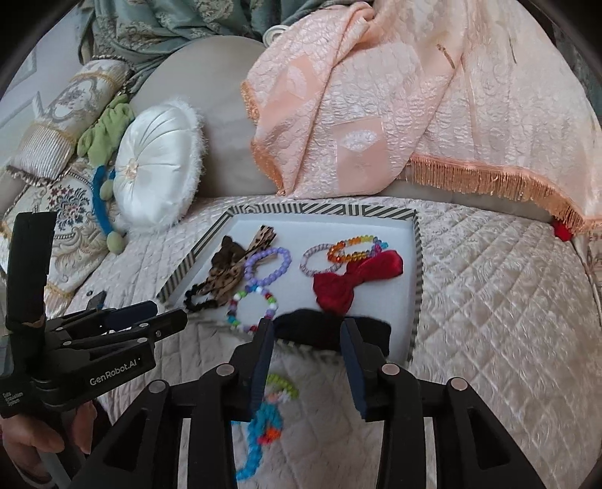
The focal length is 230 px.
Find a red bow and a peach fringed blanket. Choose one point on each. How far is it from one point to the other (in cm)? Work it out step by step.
Red bow: at (333, 289), depth ≈ 25.6 cm
Peach fringed blanket: at (339, 114), depth ≈ 34.2 cm
Gap across the image ≈ 29.5 cm
Depth gap = 34.2 - 25.6 = 8.6 cm
Straight-line distance = √(gap across the image² + depth gap²) = √(29.5² + 8.6²) = 30.7 cm
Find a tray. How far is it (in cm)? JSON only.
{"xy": [301, 225], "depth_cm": 38.1}
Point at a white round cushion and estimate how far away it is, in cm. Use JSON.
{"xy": [157, 163], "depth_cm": 42.9}
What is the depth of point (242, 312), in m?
0.281
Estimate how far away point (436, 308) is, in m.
0.228
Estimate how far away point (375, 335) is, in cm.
19.1
